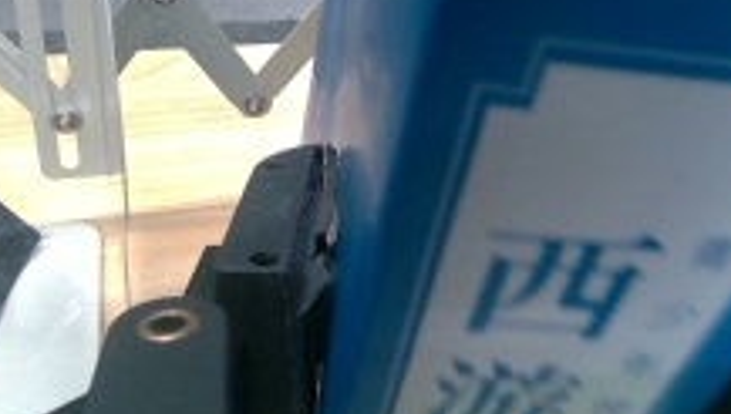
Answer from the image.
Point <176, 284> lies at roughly 27.5 cm from the camera.
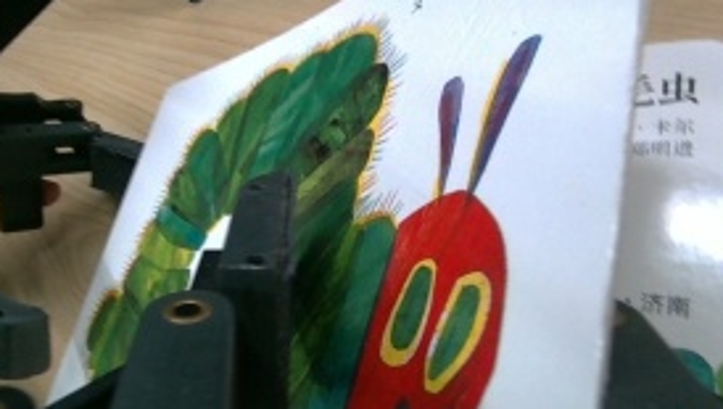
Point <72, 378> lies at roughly 19.6 cm from the camera.
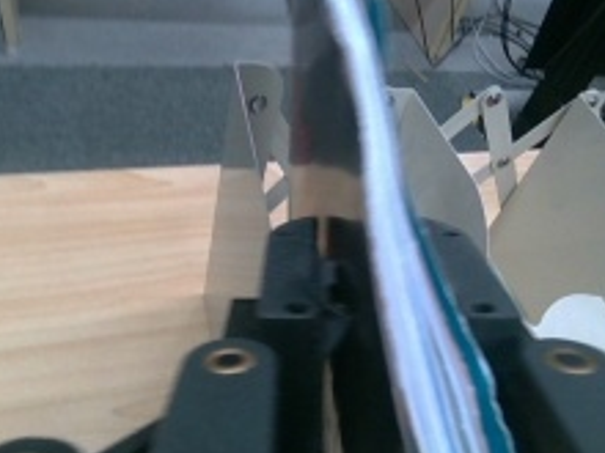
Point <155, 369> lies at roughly 33.9 cm from the camera.
